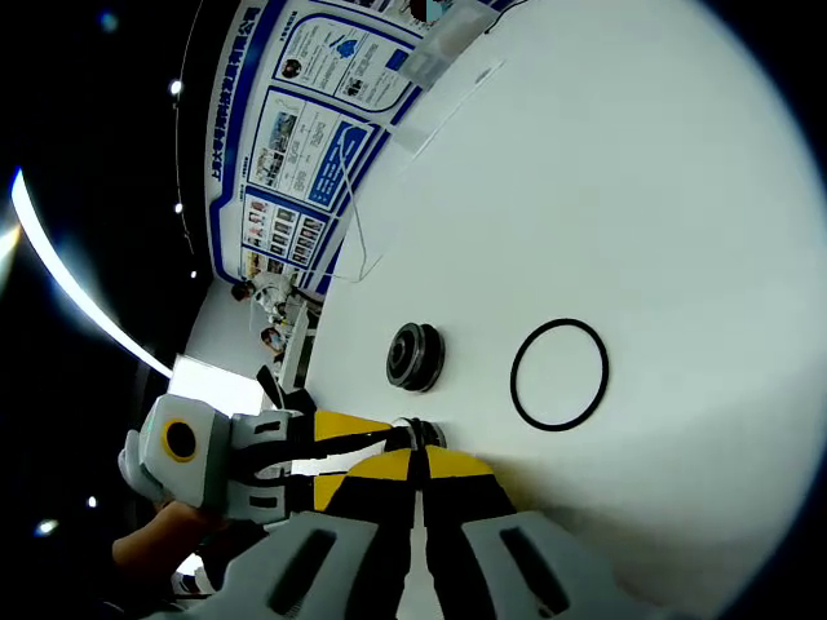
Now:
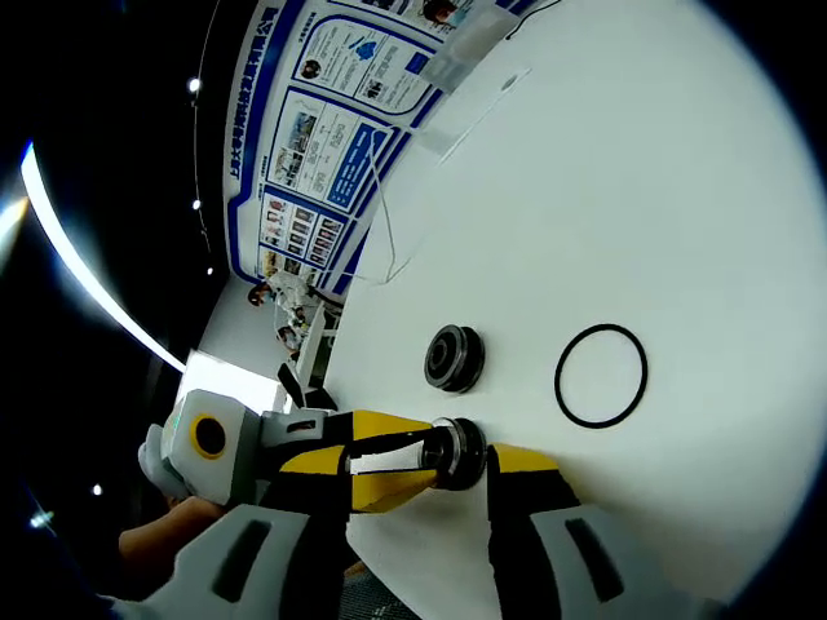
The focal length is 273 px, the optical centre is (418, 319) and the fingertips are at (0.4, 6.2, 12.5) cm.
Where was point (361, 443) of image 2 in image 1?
[323, 444]
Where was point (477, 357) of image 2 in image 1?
[436, 355]
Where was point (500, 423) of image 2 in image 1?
[458, 423]
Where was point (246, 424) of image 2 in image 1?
[216, 427]
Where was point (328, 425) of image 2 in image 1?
[292, 426]
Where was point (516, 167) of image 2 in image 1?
[481, 160]
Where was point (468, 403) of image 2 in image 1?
[428, 402]
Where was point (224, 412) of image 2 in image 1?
[193, 416]
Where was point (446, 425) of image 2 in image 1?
[405, 425]
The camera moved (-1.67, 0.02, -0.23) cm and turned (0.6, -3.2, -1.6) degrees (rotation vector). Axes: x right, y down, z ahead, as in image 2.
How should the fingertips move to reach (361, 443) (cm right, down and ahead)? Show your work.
Same point in image 1: (323, 444)
Lens distortion: too large to triangulate
Estimated depth ≈ 14.2 cm
Right of the camera ≈ -3.3 cm
Down from the camera ≈ 7.1 cm
From the fingertips = (right, down, depth) - fingertips = (-3.3, 7.1, 14.2) - (0.4, 6.2, 12.5) = (-3.7, 0.9, 1.7) cm
Between the fingers? no
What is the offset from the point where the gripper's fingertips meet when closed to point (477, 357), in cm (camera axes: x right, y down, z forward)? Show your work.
Same point in image 1: (436, 355)
Lens distortion: small
With the camera's turn undone = (436, 355) rotated by (-0.6, 3.2, 1.6) degrees = (450, 359)
Parallax in x = 450 - 477 = -27 px
Pixels from centre = 450 - 418 = 32 px
Depth = (focal length × move right - pixels from centre × move ahead) / parallax = (273 × (-1.67) - 32 × (-0.23)) / (-27) = (-455.91 - (-7.36)) / (-27) = -448.55 / (-27) = 16.6 cm
Right of the camera = (x - centre x) × depth / focal length = (477 - 418) × 16.6 / 273 = 3.6 cm
Down from the camera = (y - centre y) × depth / focal length = (357 - 319) × 16.6 / 273 = 2.3 cm
From the fingertips = (right, down, depth) - fingertips = (3.6, 2.3, 16.6) - (0.4, 6.2, 12.5) = (3.2, -3.9, 4.1) cm
Between the fingers? no
